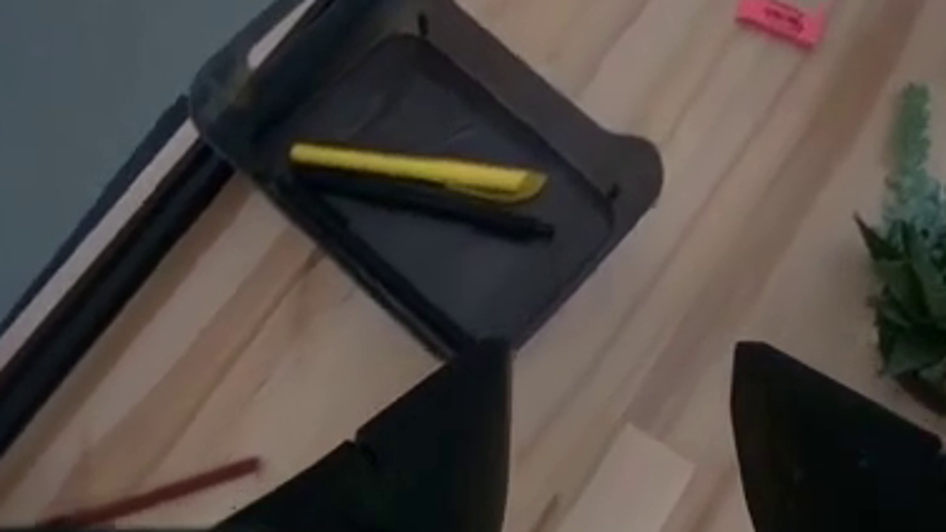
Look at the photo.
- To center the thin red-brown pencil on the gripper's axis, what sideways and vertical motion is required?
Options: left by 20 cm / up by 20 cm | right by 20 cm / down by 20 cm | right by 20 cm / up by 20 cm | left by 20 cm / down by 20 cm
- left by 20 cm / down by 20 cm
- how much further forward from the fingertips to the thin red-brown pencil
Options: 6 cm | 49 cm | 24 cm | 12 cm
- 24 cm
